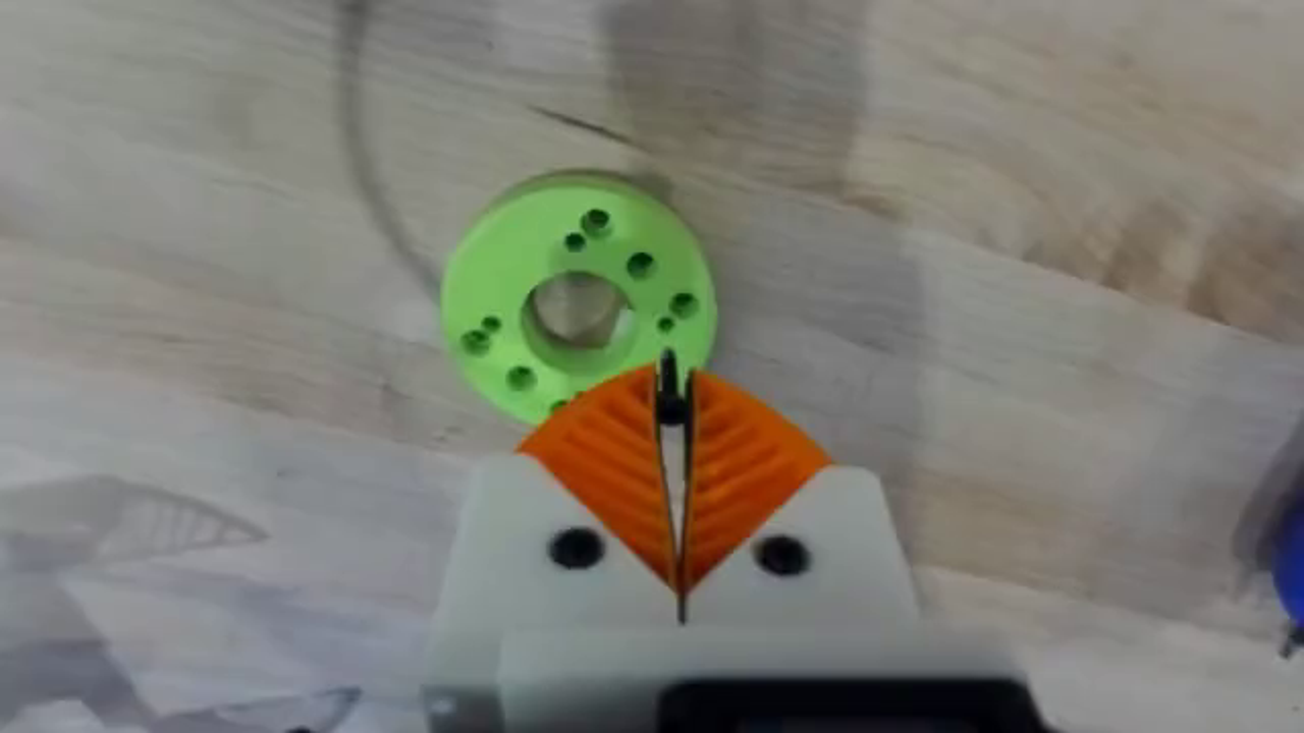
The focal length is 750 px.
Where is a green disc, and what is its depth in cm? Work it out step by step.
Pixel: (573, 222)
Endpoints: (445, 330), (696, 248)
Span in the image = sqrt((696 - 445)^2 + (330 - 248)^2) = 264 px
Real span: about 8.5 cm
Depth = focal length * real span / span in the image = 750 * 8.5 / 264 = 24.1 cm
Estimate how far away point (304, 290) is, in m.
0.25
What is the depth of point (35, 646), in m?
0.34
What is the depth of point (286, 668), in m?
0.35
